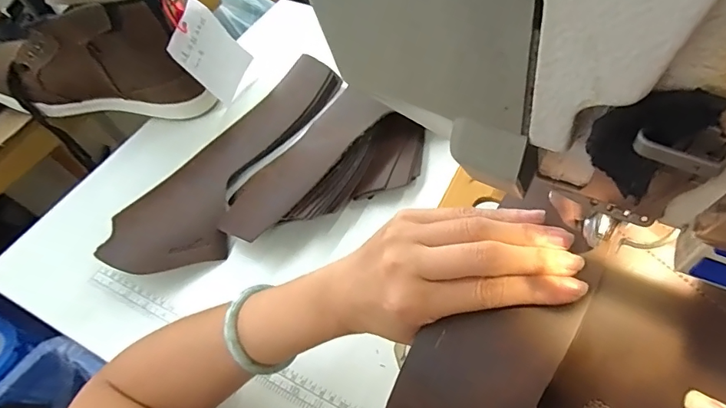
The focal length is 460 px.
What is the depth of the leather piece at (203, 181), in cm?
52.7
